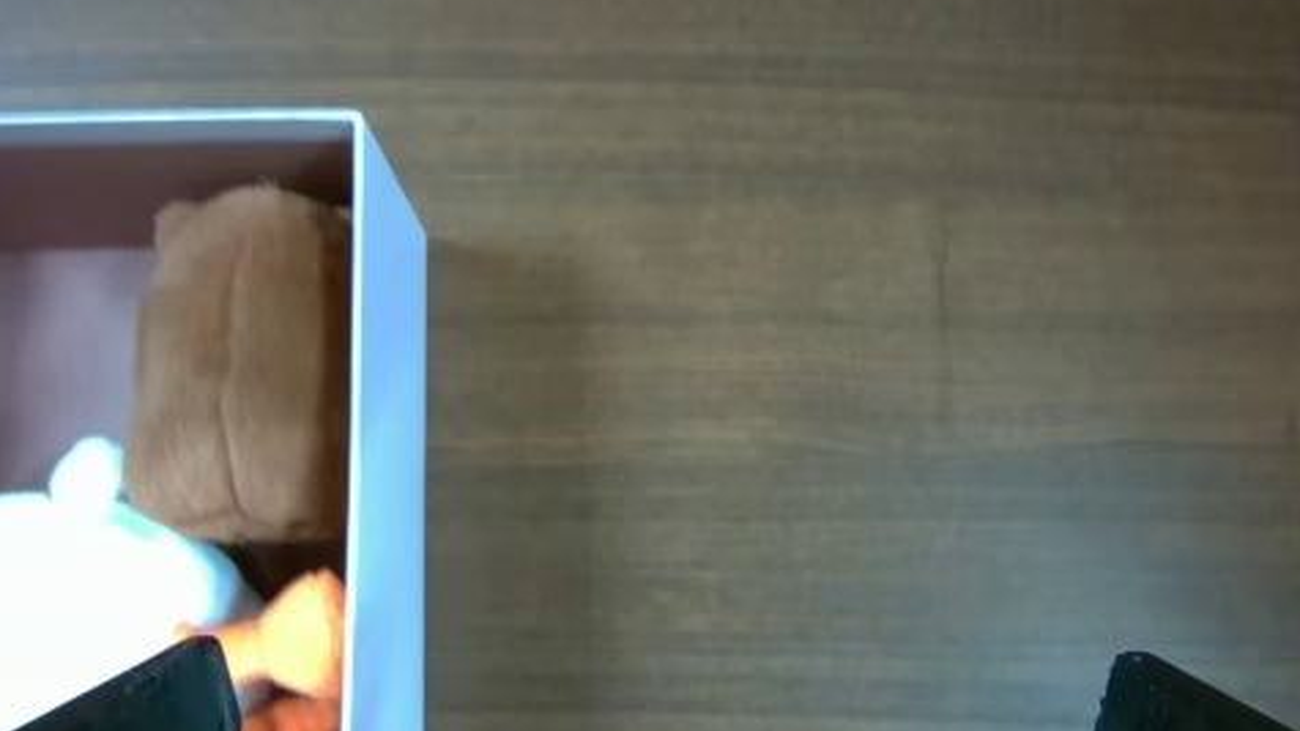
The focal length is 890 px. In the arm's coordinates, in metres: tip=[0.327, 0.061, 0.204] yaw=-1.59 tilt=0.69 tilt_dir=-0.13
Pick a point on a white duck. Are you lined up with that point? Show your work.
White duck: pixel (36, 590)
Spot straight below the gripper: (622, 622)
Error right in the image ≈ -0.159 m
Error up in the image ≈ 0.008 m
Image right, in the arm's axes = (cos(yaw), sin(yaw)) = (cos(-1.59), sin(-1.59)) = (-0.019, -1.000)
Image up, in the arm's axes = (-sin(yaw), cos(yaw)) = (1.000, -0.019)
Move = error right × image right + error up × image up = -0.159 × (-0.019, -1.000) + 0.008 × (1.000, -0.019) = (0.011, 0.159) m
New position = tip + move = (0.327, 0.061) + (0.011, 0.159) = (0.338, 0.220) m
Distance to move = √(0.011² + 0.159²) = 0.159 m
Lined up (within 0.02 m)? 0.159 ≥ 0.02, so no
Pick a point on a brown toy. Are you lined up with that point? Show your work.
Brown toy: pixel (236, 453)
Spot straight below the gripper: (622, 622)
Error right in the image ≈ -0.108 m
Error up in the image ≈ 0.044 m
Image right, in the arm's axes = (cos(yaw), sin(yaw)) = (cos(-1.59), sin(-1.59)) = (-0.019, -1.000)
Image up, in the arm's axes = (-sin(yaw), cos(yaw)) = (1.000, -0.019)
Move = error right × image right + error up × image up = -0.108 × (-0.019, -1.000) + 0.044 × (1.000, -0.019) = (0.046, 0.107) m
New position = tip + move = (0.327, 0.061) + (0.046, 0.107) = (0.373, 0.168) m
Distance to move = √(0.046² + 0.107²) = 0.116 m
Lined up (within 0.02 m)? 0.116 ≥ 0.02, so no
